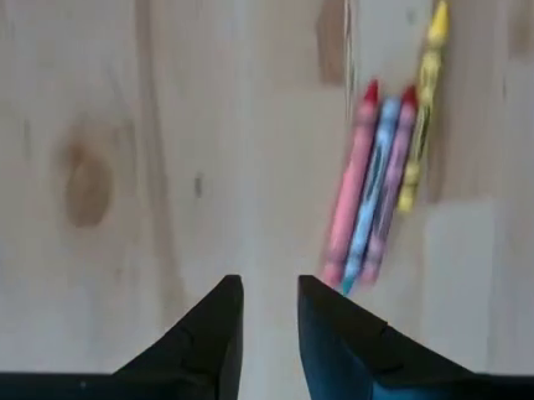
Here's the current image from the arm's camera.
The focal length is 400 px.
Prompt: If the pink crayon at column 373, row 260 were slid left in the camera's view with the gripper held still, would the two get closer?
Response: yes

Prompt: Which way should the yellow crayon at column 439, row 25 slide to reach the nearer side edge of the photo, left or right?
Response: right

